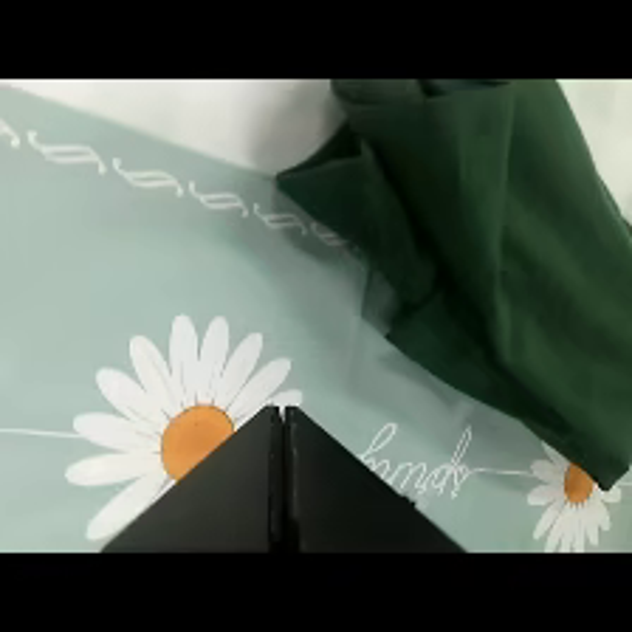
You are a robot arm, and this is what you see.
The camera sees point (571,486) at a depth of 0.49 meters.
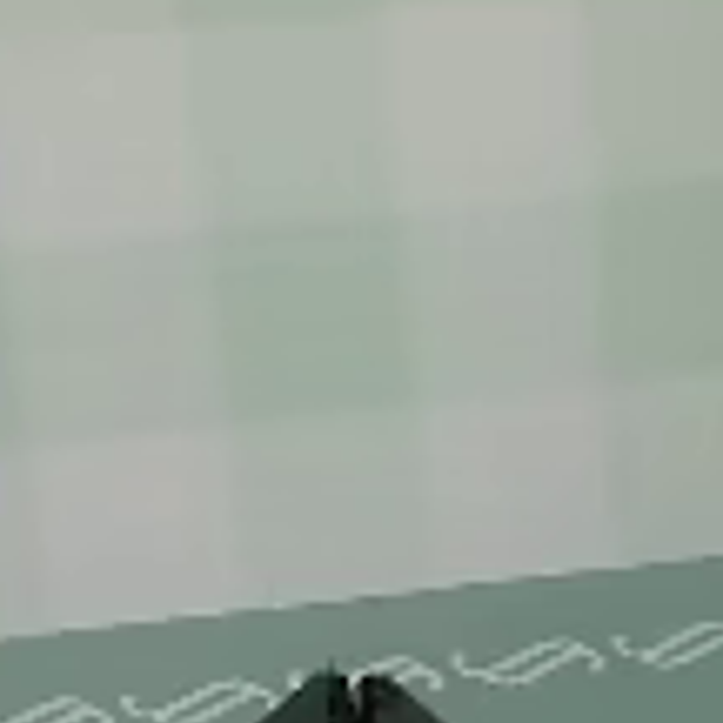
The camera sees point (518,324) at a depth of 0.33 meters.
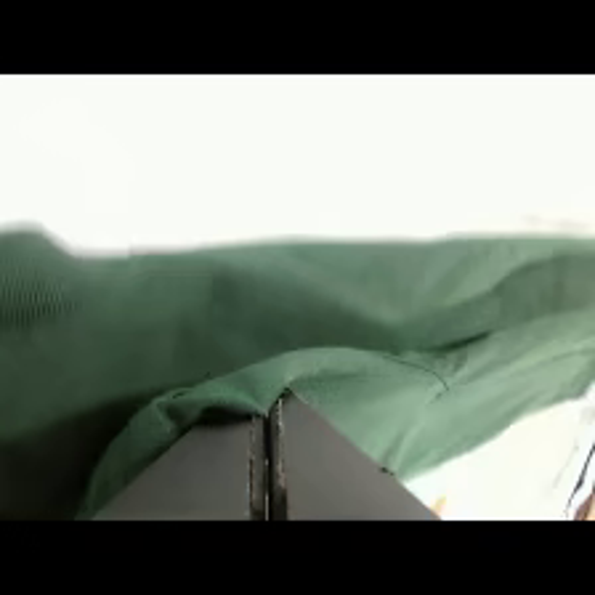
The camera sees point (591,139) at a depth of 0.42 meters.
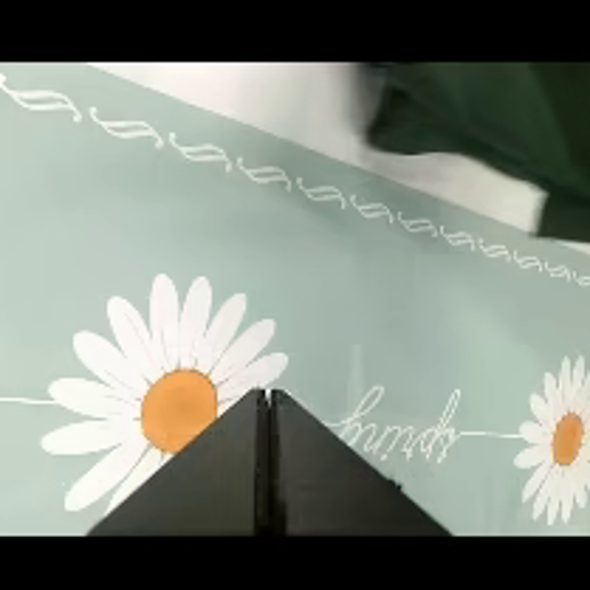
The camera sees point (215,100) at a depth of 0.30 meters.
